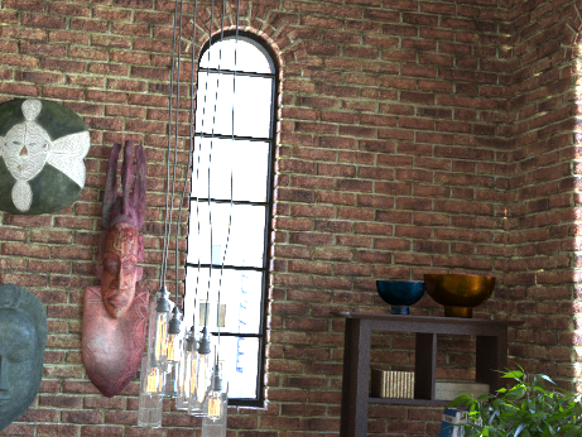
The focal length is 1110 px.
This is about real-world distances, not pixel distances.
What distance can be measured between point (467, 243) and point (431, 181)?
0.35 meters

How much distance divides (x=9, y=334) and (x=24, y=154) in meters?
0.78

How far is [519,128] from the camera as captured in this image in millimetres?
5384

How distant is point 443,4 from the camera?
550 cm

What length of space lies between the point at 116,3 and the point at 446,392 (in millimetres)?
2326

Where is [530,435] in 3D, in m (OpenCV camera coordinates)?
(0.85, 0.77, 4.07)

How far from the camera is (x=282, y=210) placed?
17.2 ft

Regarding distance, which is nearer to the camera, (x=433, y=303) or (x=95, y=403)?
(x=95, y=403)

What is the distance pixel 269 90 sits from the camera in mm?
5389

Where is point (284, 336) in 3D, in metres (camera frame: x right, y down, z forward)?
(-0.03, 0.54, 5.19)

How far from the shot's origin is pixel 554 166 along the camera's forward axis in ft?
16.5

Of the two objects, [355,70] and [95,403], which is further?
[355,70]

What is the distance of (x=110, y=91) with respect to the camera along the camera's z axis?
5075 mm

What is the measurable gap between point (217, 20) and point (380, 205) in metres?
1.17

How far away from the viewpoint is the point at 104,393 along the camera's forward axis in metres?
4.97

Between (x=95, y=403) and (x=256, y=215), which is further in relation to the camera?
(x=256, y=215)

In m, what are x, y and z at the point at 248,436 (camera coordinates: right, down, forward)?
(-0.19, 0.98, 5.12)

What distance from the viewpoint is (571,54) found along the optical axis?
490cm

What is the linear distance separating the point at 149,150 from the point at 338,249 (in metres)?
1.01

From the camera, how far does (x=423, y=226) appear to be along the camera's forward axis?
5.40 m

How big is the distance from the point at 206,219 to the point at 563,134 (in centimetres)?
168
